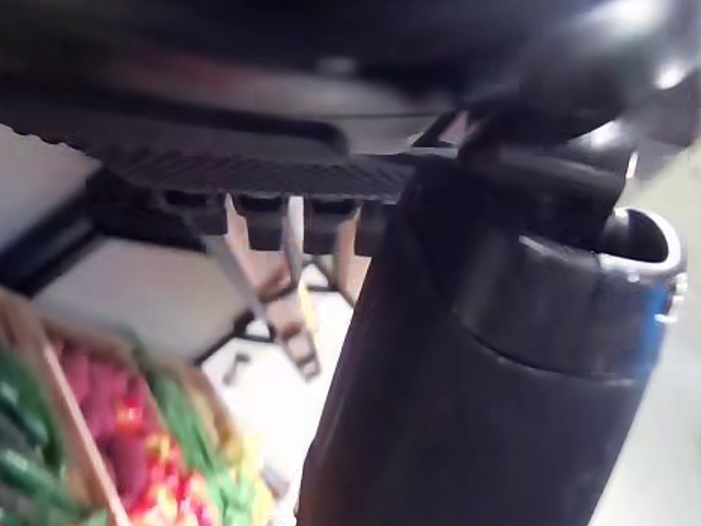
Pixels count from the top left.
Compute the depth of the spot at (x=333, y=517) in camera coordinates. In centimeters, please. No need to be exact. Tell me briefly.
I'd estimate 7 centimetres.

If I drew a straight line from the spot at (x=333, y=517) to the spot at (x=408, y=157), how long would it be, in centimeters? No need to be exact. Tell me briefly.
About 6 centimetres, straight-line.

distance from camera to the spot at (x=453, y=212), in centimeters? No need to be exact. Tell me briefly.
6 centimetres.

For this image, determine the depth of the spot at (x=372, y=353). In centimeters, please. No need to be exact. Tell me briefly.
Around 7 centimetres.

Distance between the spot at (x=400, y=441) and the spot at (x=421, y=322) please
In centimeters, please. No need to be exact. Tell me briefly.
Roughly 2 centimetres.

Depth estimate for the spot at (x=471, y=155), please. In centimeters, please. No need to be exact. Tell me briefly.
Maybe 6 centimetres.

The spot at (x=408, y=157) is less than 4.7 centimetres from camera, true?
no

